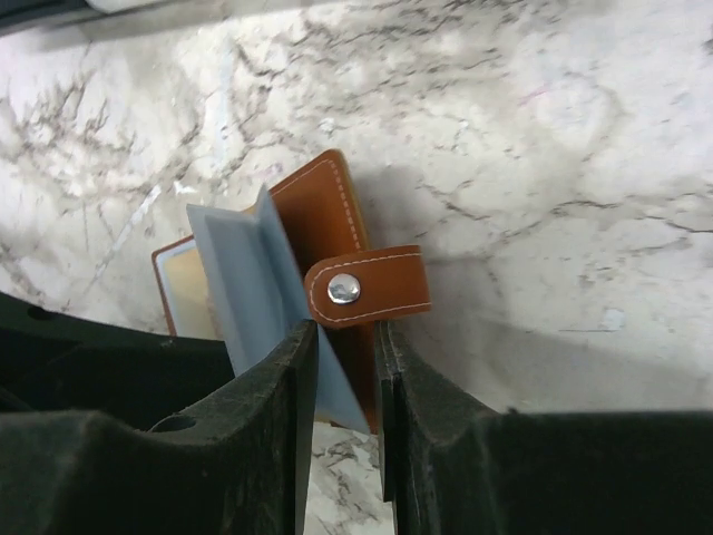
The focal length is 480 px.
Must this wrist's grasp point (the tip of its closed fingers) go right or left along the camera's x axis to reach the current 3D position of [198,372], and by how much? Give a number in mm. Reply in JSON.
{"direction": "left", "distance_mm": 56}

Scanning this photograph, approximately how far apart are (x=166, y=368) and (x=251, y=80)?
13.0 centimetres

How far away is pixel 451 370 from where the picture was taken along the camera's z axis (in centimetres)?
18.6

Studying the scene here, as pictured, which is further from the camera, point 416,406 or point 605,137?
point 605,137

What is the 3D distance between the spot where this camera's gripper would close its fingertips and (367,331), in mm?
13

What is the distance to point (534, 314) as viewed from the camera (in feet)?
0.55

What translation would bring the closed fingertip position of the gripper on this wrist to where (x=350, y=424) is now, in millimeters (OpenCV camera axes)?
(1, 33, 12)

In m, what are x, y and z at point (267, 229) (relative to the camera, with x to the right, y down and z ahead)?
(-0.031, -0.014, 0.172)

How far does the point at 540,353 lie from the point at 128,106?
0.25m

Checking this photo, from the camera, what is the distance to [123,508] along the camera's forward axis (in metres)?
0.04

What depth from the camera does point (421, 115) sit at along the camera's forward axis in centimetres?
17.8

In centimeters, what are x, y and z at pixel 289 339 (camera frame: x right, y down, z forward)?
(-1.7, 1.9, 12.5)

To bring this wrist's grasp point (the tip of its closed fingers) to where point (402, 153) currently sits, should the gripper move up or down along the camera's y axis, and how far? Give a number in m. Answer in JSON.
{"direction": "up", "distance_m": 0.063}

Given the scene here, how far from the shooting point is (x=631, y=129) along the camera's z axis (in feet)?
0.47

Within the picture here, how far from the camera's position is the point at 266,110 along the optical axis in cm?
21.8

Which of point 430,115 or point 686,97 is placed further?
point 430,115

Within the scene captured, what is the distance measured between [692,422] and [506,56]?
15.2cm

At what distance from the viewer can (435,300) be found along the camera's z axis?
18.6 centimetres

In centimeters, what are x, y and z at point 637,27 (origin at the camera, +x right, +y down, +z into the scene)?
(8.2, -7.0, 13.8)

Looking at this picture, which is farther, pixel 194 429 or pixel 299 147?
pixel 299 147

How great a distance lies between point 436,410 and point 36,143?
1.167 feet

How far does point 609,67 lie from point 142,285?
0.26 metres

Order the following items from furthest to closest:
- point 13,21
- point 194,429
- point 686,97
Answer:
point 13,21, point 686,97, point 194,429

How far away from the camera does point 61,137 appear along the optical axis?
0.31 metres

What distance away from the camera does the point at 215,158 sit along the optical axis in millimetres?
239

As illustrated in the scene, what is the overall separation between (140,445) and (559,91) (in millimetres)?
156

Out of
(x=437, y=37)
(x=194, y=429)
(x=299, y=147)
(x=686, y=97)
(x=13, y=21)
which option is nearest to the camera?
(x=194, y=429)
